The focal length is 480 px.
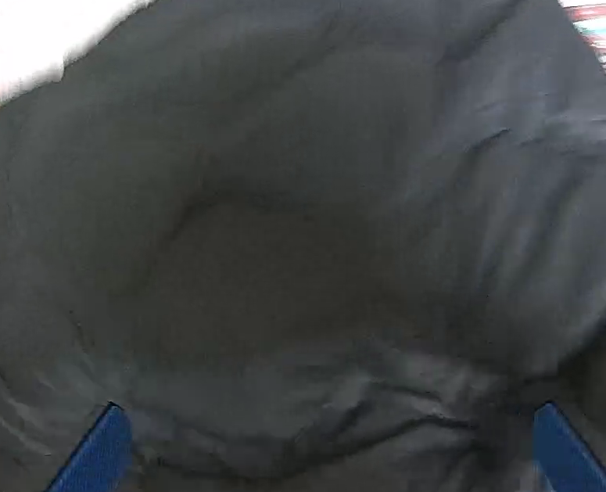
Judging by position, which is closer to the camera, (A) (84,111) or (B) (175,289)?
(B) (175,289)

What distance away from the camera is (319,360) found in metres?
0.138

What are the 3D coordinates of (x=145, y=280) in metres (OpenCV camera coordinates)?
(-0.060, 0.013, 0.177)

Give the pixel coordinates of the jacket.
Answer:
(333, 224)

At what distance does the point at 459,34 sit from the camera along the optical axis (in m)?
0.179

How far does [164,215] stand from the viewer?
193 millimetres

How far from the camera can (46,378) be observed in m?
0.190

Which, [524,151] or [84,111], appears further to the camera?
[84,111]

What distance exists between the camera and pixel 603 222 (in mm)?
134

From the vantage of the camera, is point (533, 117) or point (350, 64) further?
point (350, 64)

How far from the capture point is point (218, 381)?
14.7 cm

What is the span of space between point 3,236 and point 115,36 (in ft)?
0.468

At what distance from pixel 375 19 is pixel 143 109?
0.396ft

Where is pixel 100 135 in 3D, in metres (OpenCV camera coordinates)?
(-0.108, -0.059, 0.238)

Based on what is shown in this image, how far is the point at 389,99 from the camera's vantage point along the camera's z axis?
6.81 inches

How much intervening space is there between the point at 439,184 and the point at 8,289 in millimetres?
225

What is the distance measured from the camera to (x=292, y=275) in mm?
149

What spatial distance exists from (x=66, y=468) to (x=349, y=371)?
3.21 inches
